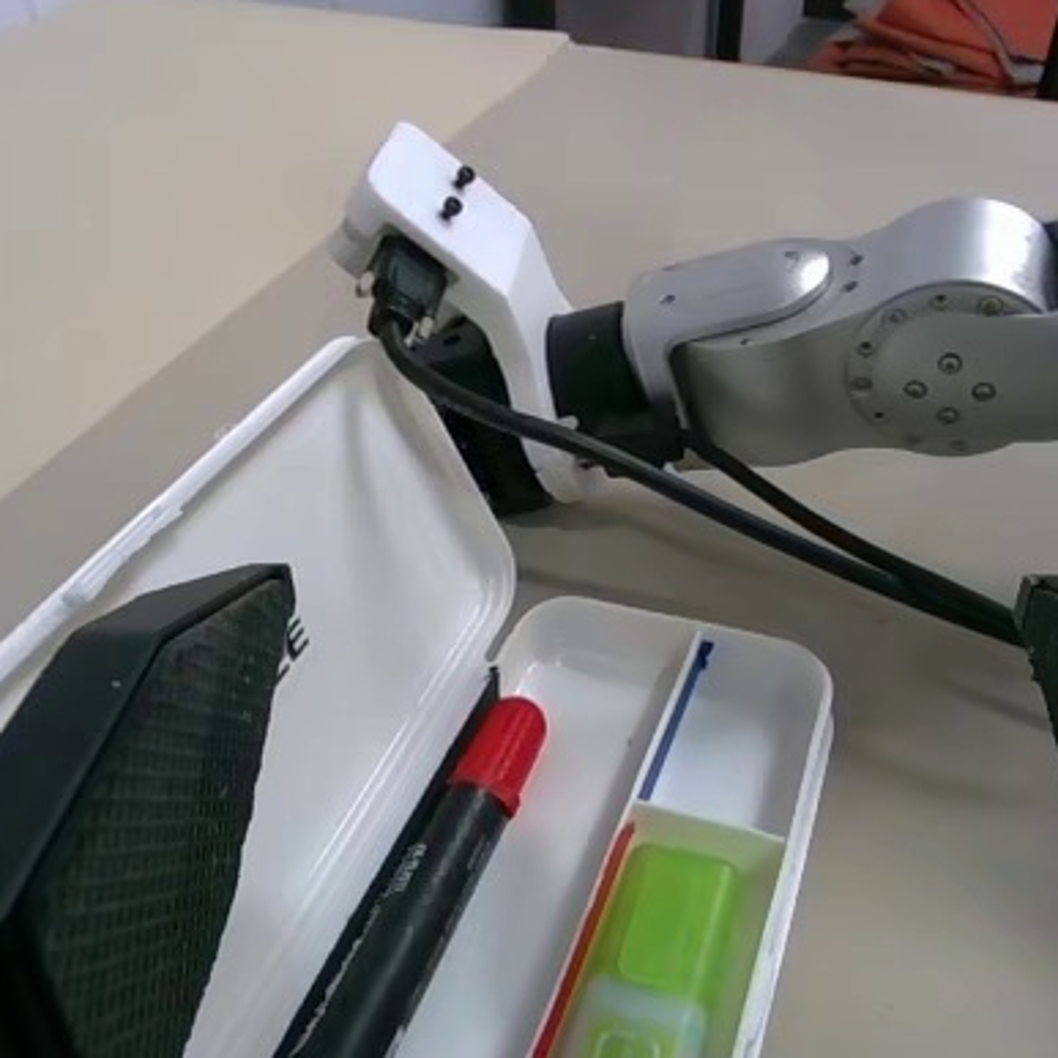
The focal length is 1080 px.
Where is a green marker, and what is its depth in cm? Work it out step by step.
Pixel: (652, 980)
Endpoints: (569, 1009), (701, 1045)
Apparent size = sqrt((701 - 569)**2 + (1045 - 1009)**2) = 137 px
True size ~ 2.7 cm
Depth = focal length * true size / apparent size = 1080 * 2.7 / 137 = 21.3 cm
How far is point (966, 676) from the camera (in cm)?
29.4
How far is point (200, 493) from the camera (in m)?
0.204
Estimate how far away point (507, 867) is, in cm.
25.6
